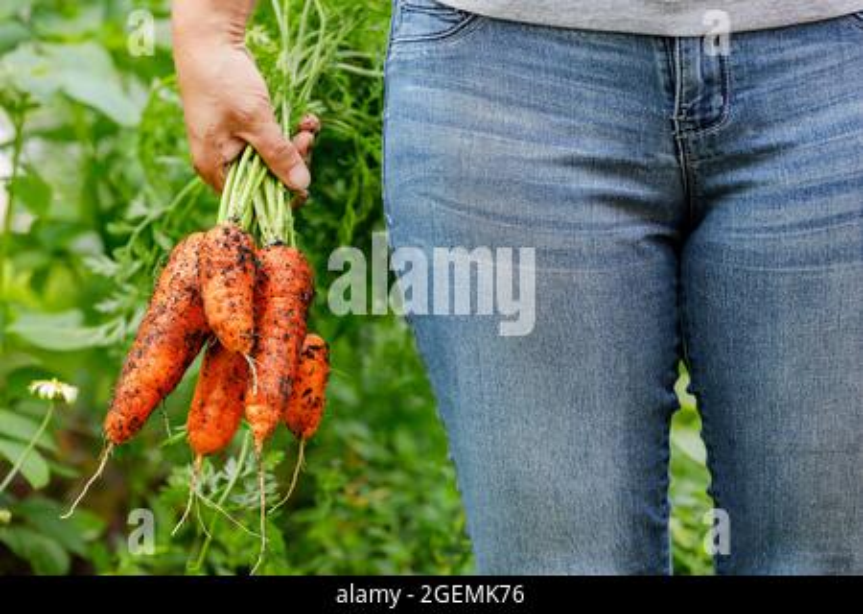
### So which is further, the green leaf @ <58, 330> or the point at <816, 108>?
The green leaf @ <58, 330>.

### From the camera, how far is the carrot @ <160, 344> (metres)?
1.48 metres.

### What is the distance between the camera and the point at <793, 411> (metres)?
1.39 metres.

### In this picture, how far from the camera is the point at <455, 208> (metres)?
1.39 metres.

### How far do you reckon the point at <793, 411> is from the carrot @ <160, 344> (metres)?
0.44 metres.

